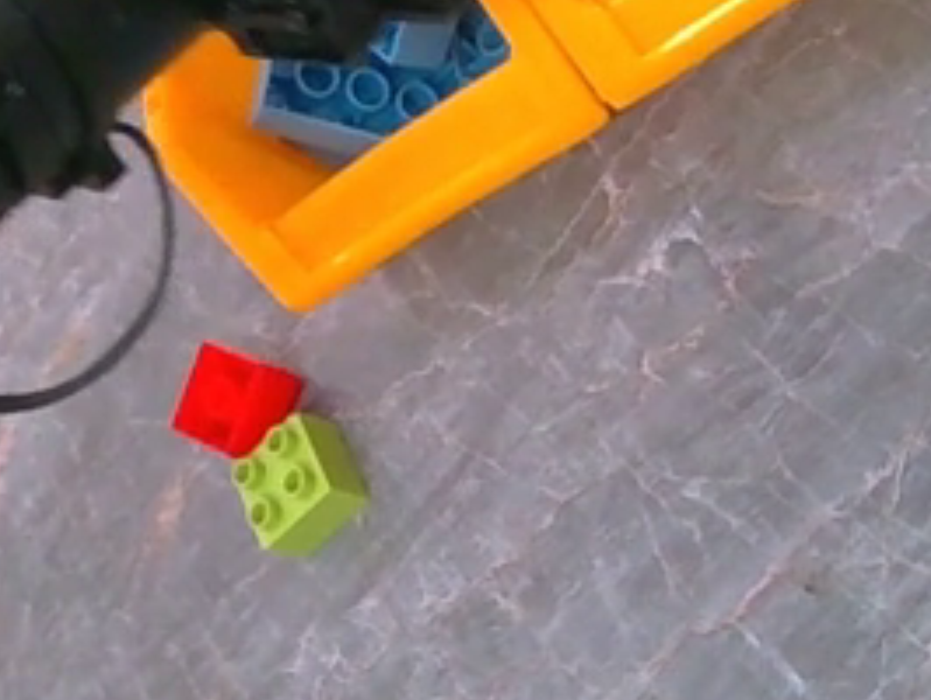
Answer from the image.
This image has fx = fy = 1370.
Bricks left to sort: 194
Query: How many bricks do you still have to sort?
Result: I still have 194 bricks to sort.
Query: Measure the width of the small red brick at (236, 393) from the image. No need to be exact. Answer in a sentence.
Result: I'd put it at 3 centimeters.
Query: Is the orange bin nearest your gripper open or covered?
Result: The orange bin is open at the top.
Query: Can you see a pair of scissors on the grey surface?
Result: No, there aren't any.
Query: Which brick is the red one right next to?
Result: The lime green brick.
